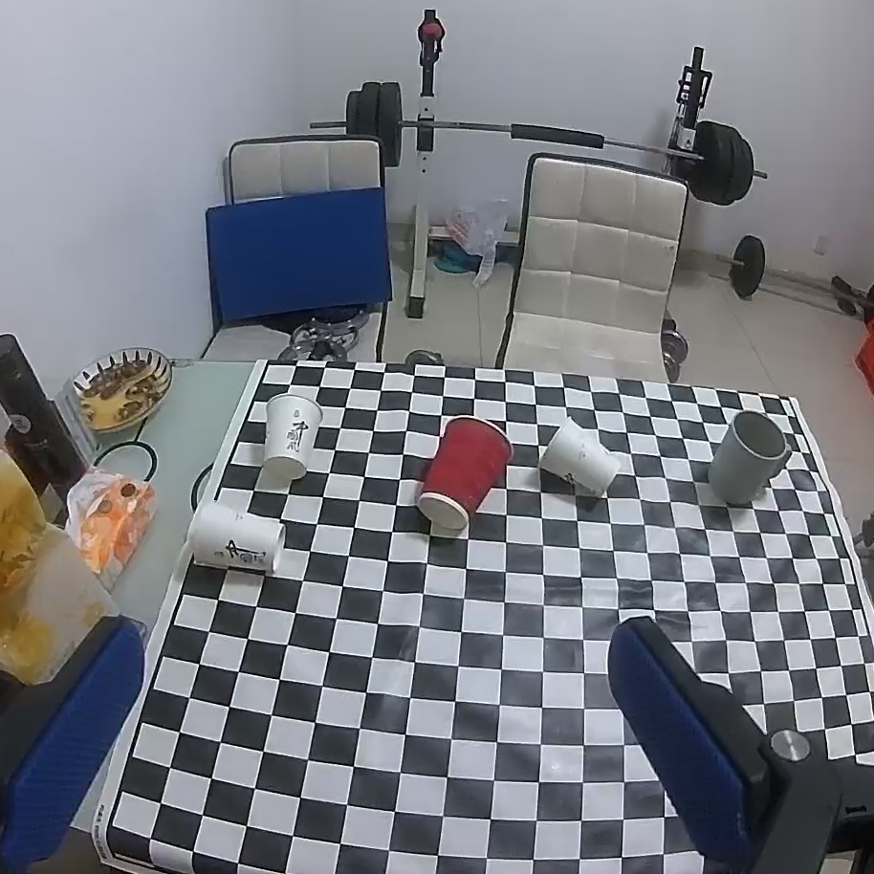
Question: From the camera's view, the space between the grey mug and the white paper cup located at (578, 458) lies on which side of the white paper cup located at (578, 458), left or right?
Answer: right

Question: Placing cropped thumbnails of the white paper cup located at (578, 458) and the grey mug side by side in their original left-to-right order, which would be at the left end, the grey mug or the white paper cup located at (578, 458)?
Answer: the white paper cup

Question: Splitting the photo down the middle, which half would be wrong to throw away if the part of the bowl located at (123, 388) is needed, right or left?
Answer: left

